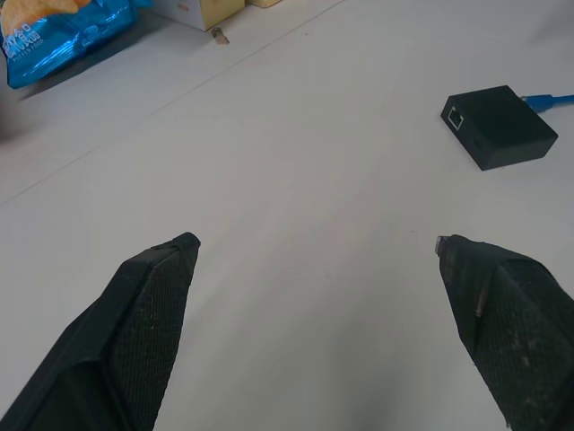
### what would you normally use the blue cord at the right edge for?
It's a cable for connecting electronic devices.

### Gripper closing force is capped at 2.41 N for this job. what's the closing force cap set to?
The closing force is capped at 2.41 N.

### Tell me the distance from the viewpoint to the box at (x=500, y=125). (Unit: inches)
approx. 8.5 inches

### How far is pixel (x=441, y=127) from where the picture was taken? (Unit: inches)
approx. 9.6 inches

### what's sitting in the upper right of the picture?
a small black electronics box

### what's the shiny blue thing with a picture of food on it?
a snack packet

